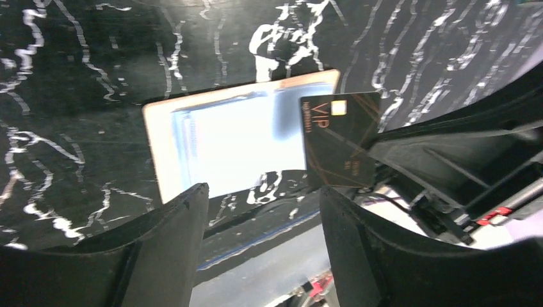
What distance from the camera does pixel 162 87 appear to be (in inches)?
6.61

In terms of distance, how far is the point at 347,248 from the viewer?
10.1 centimetres

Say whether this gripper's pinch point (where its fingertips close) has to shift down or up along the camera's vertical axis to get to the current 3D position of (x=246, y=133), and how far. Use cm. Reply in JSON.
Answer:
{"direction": "up", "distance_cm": 3.6}

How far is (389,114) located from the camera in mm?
347

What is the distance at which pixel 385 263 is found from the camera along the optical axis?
7.0 centimetres

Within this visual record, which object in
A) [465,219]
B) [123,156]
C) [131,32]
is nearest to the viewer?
[131,32]

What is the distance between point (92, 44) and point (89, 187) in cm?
10.3

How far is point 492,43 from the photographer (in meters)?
0.356

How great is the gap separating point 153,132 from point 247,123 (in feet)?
0.221

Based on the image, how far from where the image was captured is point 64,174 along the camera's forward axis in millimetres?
174

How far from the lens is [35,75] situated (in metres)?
0.131

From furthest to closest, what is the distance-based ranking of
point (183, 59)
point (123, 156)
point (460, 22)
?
point (460, 22) > point (123, 156) > point (183, 59)

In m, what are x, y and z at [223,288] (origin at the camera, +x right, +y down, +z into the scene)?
(-0.073, 0.227, 0.474)

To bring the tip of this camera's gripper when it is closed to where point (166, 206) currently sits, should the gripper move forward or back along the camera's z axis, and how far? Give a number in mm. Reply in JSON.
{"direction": "back", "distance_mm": 43}

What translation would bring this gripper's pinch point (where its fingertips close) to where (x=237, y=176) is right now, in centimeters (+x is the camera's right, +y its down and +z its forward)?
(-2.3, 0.0, 9.7)

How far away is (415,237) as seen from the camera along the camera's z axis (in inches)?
3.03

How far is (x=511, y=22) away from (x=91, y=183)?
1.614ft

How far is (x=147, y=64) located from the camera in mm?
154

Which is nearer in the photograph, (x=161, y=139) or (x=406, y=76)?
(x=161, y=139)

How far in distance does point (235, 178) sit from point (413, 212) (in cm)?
34.3

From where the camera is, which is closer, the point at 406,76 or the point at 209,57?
the point at 209,57

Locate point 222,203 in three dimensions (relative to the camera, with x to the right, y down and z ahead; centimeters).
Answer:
(-4.6, 4.9, 29.1)

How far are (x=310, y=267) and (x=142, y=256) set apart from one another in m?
0.682

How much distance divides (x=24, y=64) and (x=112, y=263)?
12.1 cm

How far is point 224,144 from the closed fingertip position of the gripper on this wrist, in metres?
0.074

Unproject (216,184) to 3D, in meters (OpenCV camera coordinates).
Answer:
(-0.043, 0.024, 0.238)

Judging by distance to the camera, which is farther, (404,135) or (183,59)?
(404,135)
